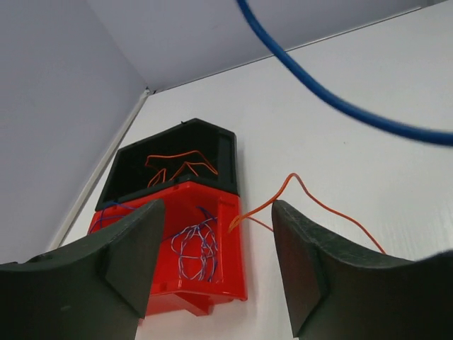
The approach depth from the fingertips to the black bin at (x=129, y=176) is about 7 in.
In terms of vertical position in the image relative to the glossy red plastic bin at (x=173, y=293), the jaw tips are further up.
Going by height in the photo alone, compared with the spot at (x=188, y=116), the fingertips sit lower.
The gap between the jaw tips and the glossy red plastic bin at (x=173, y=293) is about 5 in.
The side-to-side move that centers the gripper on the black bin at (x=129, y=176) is 6 in left.
